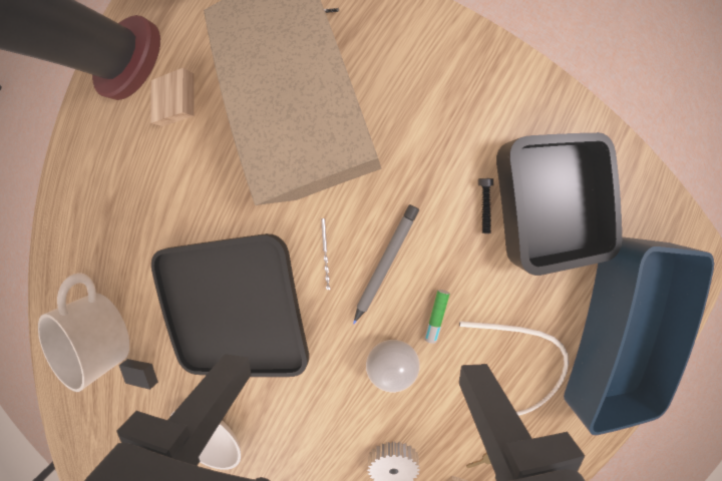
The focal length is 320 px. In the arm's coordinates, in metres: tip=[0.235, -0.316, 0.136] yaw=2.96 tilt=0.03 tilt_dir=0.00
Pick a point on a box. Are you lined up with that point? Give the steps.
Box: at (288, 98)
Going straight down, the gripper lands at: (367, 297)
Gap right in the image ≈ -0.041 m
Gap up in the image ≈ 0.131 m
Image right, in the arm's axes = (cos(yaw), sin(yaw)) = (cos(2.96), sin(2.96)) = (-0.984, 0.181)
Image up, in the arm's axes = (-sin(yaw), cos(yaw)) = (-0.181, -0.984)
Move = gap right · image right + gap up · image up = -0.041 · (-0.984, 0.181) + 0.131 · (-0.181, -0.984) = (0.017, -0.136) m
Target = tip + move = (0.235, -0.316) + (0.017, -0.136) = (0.252, -0.452) m
Distance to move = √(0.017² + (-0.136)²) = 0.137 m
Lined up (within 0.02 m)? 0.137 ≥ 0.02, so no
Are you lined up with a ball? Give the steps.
Ball: at (392, 366)
Going straight down, the gripper lands at: (367, 297)
Gap right in the image ≈ 0.020 m
Gap up in the image ≈ -0.043 m
Image right, in the arm's axes = (cos(yaw), sin(yaw)) = (cos(2.96), sin(2.96)) = (-0.984, 0.181)
Image up, in the arm's axes = (-sin(yaw), cos(yaw)) = (-0.181, -0.984)
Move = gap right · image right + gap up · image up = 0.020 · (-0.984, 0.181) + (-0.043) · (-0.181, -0.984) = (-0.012, 0.046) m
Target = tip + move = (0.235, -0.316) + (-0.012, 0.046) = (0.223, -0.270) m
Distance to move = √((-0.012)² + 0.046²) = 0.048 m
Lined up (within 0.02 m)? 0.048 ≥ 0.02, so no
